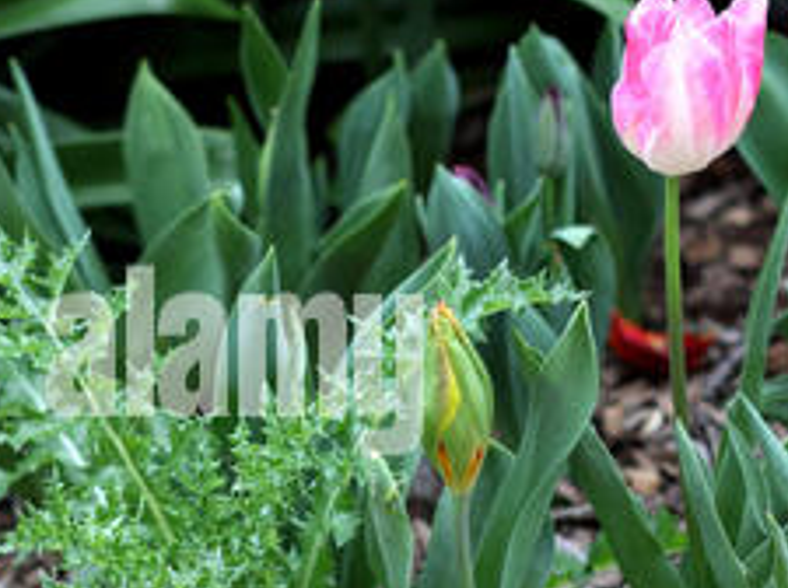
How long would a straight line from the broad green leaf located at <292, 162> to the pink tulip flower located at <688, 75> be?
=> 0.248 m.
Find which of the pink tulip flower located at <688, 75> and the broad green leaf located at <292, 162> lies farther from the camera.
=> The broad green leaf.
quick q: the tulip stem located at <674, 302> under 2 m from the cam? Reply YES or NO.
=> YES.
Depth to the point at <225, 505>, please.
=> 0.956 m.
